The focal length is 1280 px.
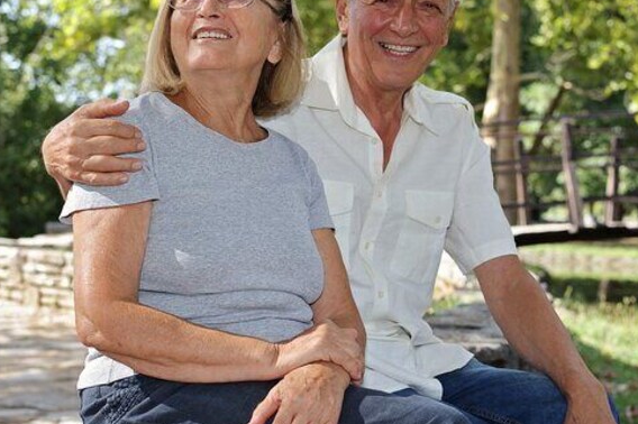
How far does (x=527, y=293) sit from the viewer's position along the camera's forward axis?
118 inches

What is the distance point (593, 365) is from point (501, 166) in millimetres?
7665

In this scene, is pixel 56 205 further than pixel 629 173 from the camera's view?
No

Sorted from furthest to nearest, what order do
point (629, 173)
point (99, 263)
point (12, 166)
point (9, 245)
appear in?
point (629, 173), point (12, 166), point (9, 245), point (99, 263)

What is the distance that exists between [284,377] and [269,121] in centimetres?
89

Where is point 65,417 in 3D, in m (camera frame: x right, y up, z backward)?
(-1.21, -0.99, -6.23)

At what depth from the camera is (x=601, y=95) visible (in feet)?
60.1

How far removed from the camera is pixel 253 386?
84.7 inches

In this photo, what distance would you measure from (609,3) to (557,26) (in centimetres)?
75

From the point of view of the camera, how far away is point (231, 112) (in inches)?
97.1

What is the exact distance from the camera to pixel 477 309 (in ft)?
20.1

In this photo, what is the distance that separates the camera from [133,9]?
16920 millimetres

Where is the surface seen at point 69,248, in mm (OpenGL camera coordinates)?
(-2230, -325, -11564)

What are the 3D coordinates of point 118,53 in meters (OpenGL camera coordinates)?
(-3.83, 3.04, -24.65)

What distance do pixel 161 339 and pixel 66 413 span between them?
4.43m

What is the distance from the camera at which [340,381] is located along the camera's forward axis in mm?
2171

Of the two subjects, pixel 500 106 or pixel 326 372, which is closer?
pixel 326 372

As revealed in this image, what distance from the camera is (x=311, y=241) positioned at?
2.42 m

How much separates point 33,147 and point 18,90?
2.25m

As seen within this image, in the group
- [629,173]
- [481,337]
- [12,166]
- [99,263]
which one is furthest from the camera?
[629,173]

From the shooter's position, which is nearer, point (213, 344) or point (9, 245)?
point (213, 344)

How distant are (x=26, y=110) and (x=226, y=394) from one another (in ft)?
57.5

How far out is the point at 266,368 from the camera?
7.09ft
